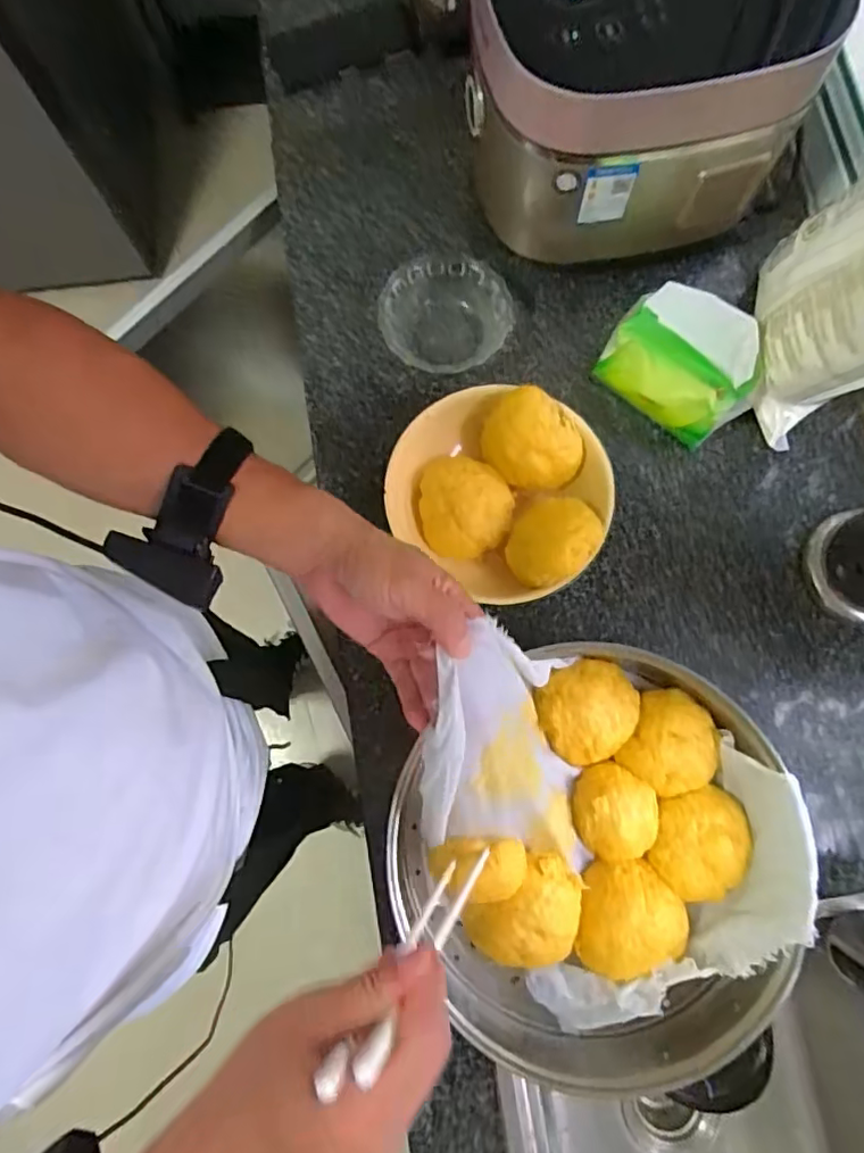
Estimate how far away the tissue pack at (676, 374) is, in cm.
63.1
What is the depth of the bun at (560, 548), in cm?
57.9
